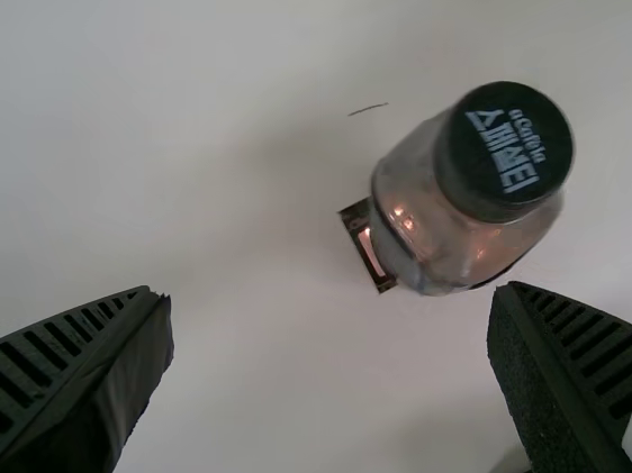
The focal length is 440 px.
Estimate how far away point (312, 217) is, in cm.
29.3
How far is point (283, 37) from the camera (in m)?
0.312
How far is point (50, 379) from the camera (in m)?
0.079
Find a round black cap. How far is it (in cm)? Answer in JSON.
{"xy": [503, 147], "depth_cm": 12.8}
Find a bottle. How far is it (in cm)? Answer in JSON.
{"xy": [468, 197], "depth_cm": 12.9}
